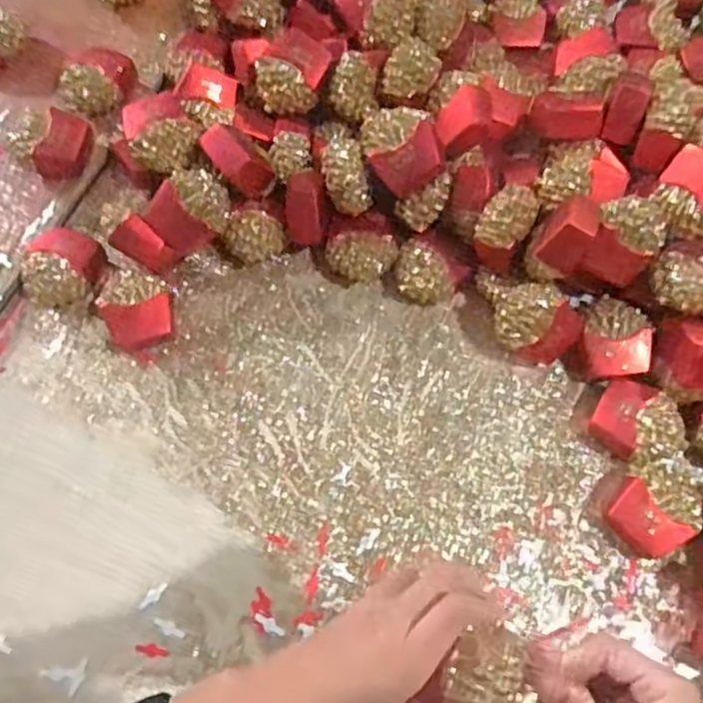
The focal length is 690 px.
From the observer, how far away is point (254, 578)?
0.628 meters

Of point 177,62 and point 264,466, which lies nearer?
point 264,466

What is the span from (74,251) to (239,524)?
13.07 inches

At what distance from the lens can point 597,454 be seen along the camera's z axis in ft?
2.189

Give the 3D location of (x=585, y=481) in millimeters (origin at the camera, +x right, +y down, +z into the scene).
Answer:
(224, 125, 661)

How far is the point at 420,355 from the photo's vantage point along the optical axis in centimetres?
71.1

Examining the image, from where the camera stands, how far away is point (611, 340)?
0.675m

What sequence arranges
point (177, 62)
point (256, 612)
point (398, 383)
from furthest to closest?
point (177, 62) > point (398, 383) > point (256, 612)

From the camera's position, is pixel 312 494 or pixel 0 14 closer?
pixel 312 494

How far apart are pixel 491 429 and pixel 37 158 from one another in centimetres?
56.2

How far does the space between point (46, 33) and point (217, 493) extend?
0.594 m

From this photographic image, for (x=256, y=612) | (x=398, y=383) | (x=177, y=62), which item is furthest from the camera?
(x=177, y=62)

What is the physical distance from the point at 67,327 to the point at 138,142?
20.4cm

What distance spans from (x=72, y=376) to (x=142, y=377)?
0.239 ft

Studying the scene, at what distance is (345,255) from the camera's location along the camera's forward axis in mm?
715

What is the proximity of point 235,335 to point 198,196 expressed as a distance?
5.70 inches

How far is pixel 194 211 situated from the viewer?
0.694 metres

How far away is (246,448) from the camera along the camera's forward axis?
0.676 metres

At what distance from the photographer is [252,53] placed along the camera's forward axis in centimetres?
76.3

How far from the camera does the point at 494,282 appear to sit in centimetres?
70.6

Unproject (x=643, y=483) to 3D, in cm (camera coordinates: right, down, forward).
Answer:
(26.5, 12.0, 62.6)

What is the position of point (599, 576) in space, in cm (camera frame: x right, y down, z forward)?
(22.6, 20.5, 63.0)
